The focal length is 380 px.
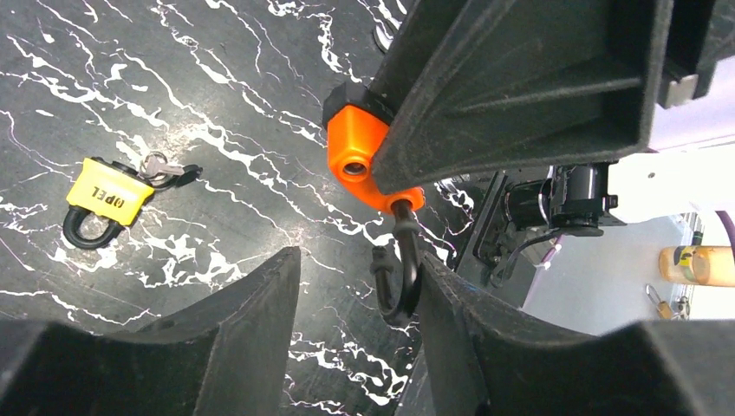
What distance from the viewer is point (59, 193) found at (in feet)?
0.92

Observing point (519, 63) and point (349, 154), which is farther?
point (349, 154)

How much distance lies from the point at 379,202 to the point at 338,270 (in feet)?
0.83

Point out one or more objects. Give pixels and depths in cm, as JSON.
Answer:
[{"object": "yellow padlock", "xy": [104, 198], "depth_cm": 27.1}]

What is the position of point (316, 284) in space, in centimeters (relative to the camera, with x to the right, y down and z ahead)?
(-4.4, 7.3, 37.3)

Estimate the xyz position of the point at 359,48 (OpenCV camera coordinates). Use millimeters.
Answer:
(-2, -185, 426)

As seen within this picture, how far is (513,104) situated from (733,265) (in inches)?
31.30

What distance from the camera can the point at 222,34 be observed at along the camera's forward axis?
0.35 m

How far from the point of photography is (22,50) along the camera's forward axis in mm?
277

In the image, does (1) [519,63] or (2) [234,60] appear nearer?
(1) [519,63]

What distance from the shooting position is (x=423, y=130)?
0.12 metres

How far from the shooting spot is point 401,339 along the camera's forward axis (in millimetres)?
416

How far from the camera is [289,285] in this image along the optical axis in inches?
4.87

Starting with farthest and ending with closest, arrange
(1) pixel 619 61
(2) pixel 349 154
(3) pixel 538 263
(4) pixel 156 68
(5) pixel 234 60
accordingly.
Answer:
(3) pixel 538 263 → (5) pixel 234 60 → (4) pixel 156 68 → (2) pixel 349 154 → (1) pixel 619 61

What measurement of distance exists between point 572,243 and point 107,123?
0.62 m

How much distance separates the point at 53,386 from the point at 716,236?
113.7 centimetres

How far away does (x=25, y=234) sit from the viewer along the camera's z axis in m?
0.27

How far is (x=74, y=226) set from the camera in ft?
0.91
